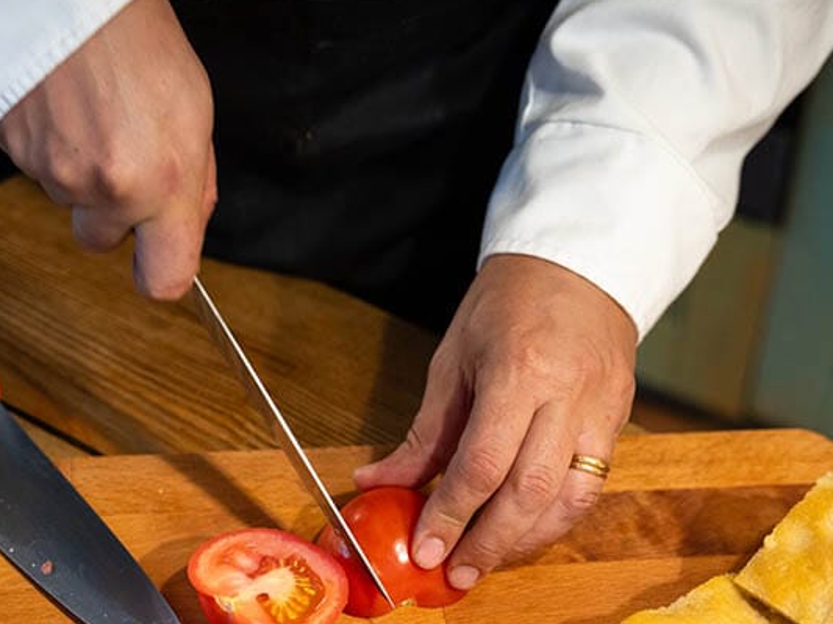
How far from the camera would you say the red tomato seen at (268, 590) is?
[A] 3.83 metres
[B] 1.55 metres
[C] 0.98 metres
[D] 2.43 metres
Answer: [C] 0.98 metres
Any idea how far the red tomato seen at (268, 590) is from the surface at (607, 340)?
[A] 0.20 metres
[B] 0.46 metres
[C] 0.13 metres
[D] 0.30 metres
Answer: [A] 0.20 metres
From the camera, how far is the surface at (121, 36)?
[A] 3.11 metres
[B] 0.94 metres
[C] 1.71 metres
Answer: [B] 0.94 metres
